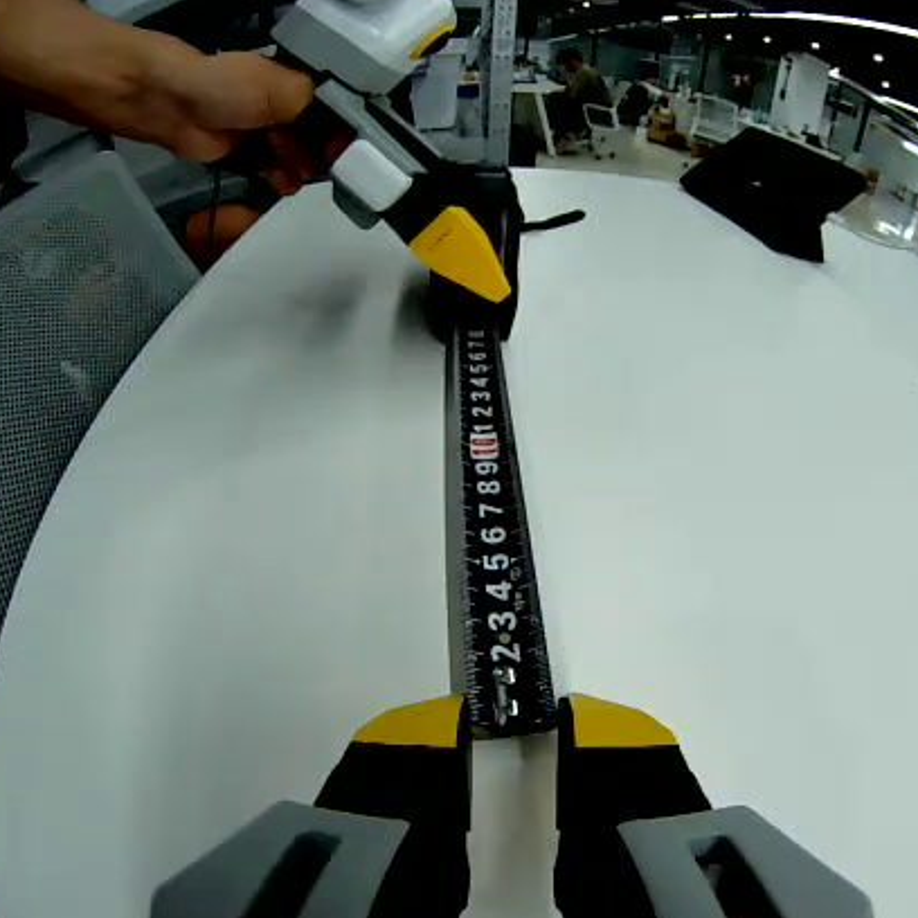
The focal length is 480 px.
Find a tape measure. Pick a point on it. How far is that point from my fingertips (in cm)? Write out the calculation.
Where the fingertips would meet: at (530, 681), depth ≈ 12.5 cm
Tape measure: at (507, 689), depth ≈ 11.3 cm
Forward = object depth - fingertip depth = 11.3 - 12.5 = -1.2 cm
Right of the fingertips ≈ -0.6 cm
Down from the fingertips ≈ -0.4 cm
Total distance = √(forward² + right² + down²) = √((-1.2)² + (-0.6)² + (-0.4)²) = 1.4 cm
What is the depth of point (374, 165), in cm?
17.5
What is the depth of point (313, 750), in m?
0.11
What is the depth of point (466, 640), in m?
0.12
